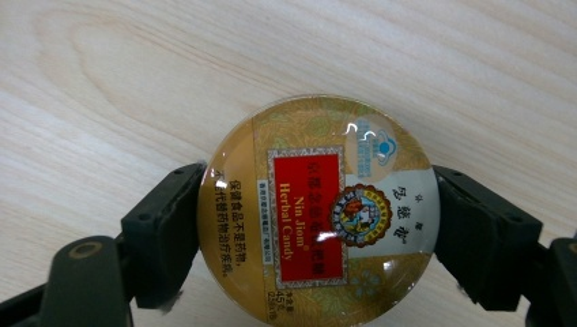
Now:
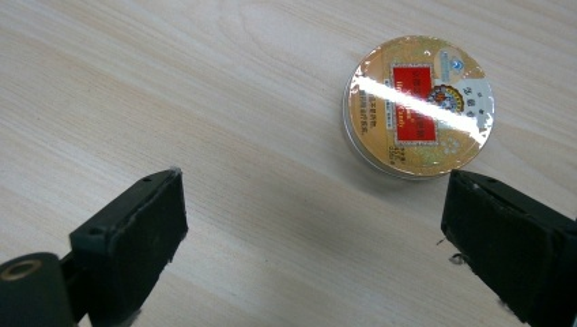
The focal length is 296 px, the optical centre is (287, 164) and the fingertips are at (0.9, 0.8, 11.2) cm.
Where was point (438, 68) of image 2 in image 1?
[353, 155]
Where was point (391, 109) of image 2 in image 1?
[270, 232]
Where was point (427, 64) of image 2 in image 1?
[334, 149]
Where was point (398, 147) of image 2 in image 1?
[282, 292]
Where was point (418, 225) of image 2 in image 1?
out of view
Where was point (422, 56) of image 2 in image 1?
[325, 134]
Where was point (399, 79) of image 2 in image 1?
[284, 180]
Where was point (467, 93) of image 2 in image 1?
[398, 196]
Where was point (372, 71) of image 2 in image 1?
[235, 168]
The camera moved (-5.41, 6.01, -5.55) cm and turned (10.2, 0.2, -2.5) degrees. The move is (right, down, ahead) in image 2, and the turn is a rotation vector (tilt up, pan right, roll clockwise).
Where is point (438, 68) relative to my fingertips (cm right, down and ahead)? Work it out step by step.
Match in image 1: (353, 155)
Lens distortion: small
With the camera's turn undone = (353, 155) rotated by (-10.2, -0.2, 2.5) degrees = (352, 211)
Shift in y = 211 - 68 = 143 px
Pixels from centre = 211 - 164 = 47 px
Depth = (focal length * move down - pixels from centre * move ahead) / shift = (296 * 6.01 - 47 * (-5.55)) / 143 = (1778.96 - (-260.85)) / 143 = 2039.81 / 143 = 14.3 cm
Right of the camera = (x - centre x) * depth / focal length = (438 - 287) * 14.3 / 296 = 7.3 cm
Down from the camera = (y - centre y) * depth / focal length = (68 - 164) * 14.3 / 296 = -4.6 cm
From the fingertips = (right, down, depth) - fingertips = (7.3, -4.6, 14.3) - (0.9, 0.8, 11.2) = (6.4, -5.4, 3.1) cm
Would closing now pinch that exact spot? no
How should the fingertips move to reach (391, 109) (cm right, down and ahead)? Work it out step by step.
Match in image 1: (270, 232)
Lens distortion: small
With the camera's turn undone = (270, 232) rotated by (-10.2, -0.2, 2.5) degrees = (264, 290)
Shift in y = 290 - 109 = 181 px
Pixels from centre = 290 - 164 = 126 px
Depth = (focal length * move down - pixels from centre * move ahead) / shift = (296 * 6.01 - 126 * (-5.55)) / 181 = (1778.96 - (-699.3)) / 181 = 2478.26 / 181 = 13.7 cm
Right of the camera = (x - centre x) * depth / focal length = (391 - 287) * 13.7 / 296 = 4.8 cm
Down from the camera = (y - centre y) * depth / focal length = (109 - 164) * 13.7 / 296 = -2.5 cm
From the fingertips = (right, down, depth) - fingertips = (4.8, -2.5, 13.7) - (0.9, 0.8, 11.2) = (3.9, -3.3, 2.5) cm
Would closing now pinch that exact spot? no
